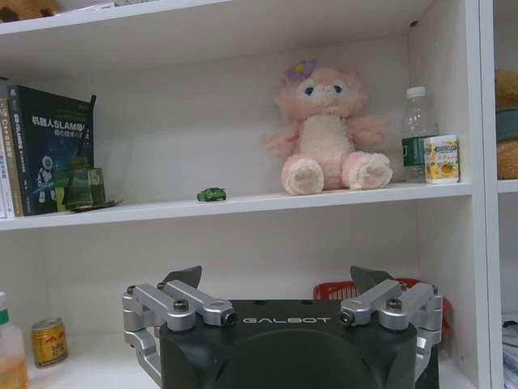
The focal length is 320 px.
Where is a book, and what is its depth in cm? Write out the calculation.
Pixel: (49, 121)
Endpoints: (15, 151), (93, 141)
Size in the image = √((93 − 15)² + (151 − 141)²) = 79 px
Actual size ≈ 18.5 cm
Depth = focal length × actual size / size in the image = 320 × 18.5 / 79 = 74.9 cm
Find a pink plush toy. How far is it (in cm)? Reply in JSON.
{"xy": [320, 101], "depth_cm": 61.7}
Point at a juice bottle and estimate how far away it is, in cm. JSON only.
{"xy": [13, 368], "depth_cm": 61.0}
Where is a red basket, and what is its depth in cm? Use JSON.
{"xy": [329, 291], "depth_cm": 75.2}
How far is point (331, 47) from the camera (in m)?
0.72
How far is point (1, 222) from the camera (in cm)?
59.2
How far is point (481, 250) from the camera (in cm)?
50.4
